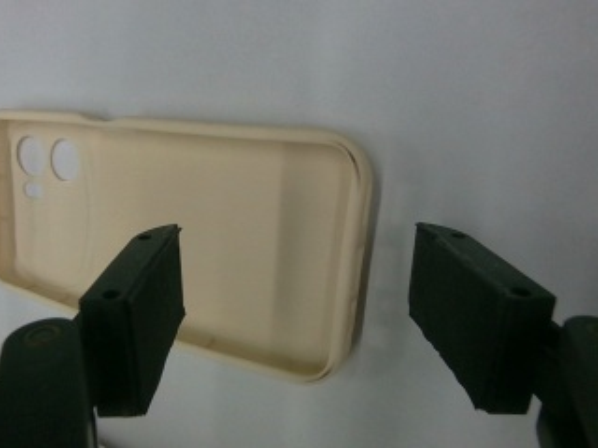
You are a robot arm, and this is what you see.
the beige soft plastic phone case at pixel (228, 236) distance from viewpoint: 14.8 centimeters
3D distance between the spot at pixel (369, 84) and the beige soft plastic phone case at pixel (228, 236): 7.0 centimeters
camera-to-spot at pixel (137, 286) distance: 7.2 centimeters
the spot at pixel (526, 148) to the spot at pixel (240, 417) dist: 13.7 centimeters
depth reading for the spot at pixel (369, 84): 12.4 centimeters
distance between the spot at pixel (154, 75) and the spot at pixel (552, 202): 13.5 centimeters
